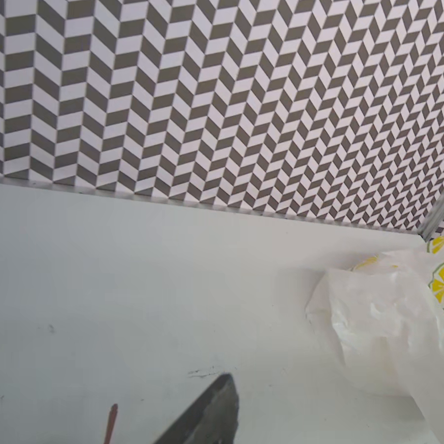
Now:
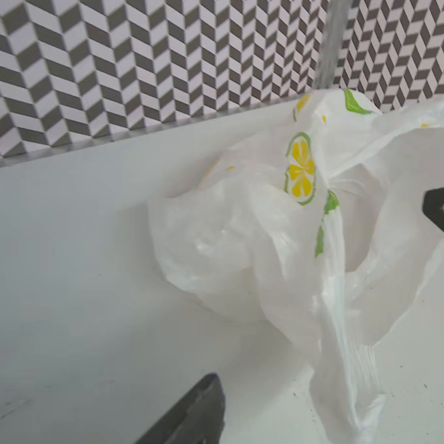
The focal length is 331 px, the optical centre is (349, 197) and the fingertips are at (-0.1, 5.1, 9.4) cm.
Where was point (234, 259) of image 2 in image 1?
[389, 327]
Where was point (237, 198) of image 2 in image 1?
[409, 286]
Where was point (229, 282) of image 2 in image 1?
[368, 344]
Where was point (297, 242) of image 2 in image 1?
out of view
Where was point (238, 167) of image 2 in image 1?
[402, 267]
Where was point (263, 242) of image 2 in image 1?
[425, 321]
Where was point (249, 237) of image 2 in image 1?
[414, 314]
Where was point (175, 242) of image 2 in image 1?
[352, 301]
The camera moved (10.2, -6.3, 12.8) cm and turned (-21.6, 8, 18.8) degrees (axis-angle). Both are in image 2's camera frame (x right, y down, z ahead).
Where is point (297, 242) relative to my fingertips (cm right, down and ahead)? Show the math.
Same point in image 1: out of view, so can't triangulate
Estimated depth: about 25.8 cm
Right of the camera: about -4.1 cm
Down from the camera: about 3.3 cm
Offset = (right, down, depth) - fingertips = (-4.1, 3.3, 25.8) - (-0.1, 5.1, 9.4) = (-4.0, -1.8, 16.4) cm
Between the fingers? no
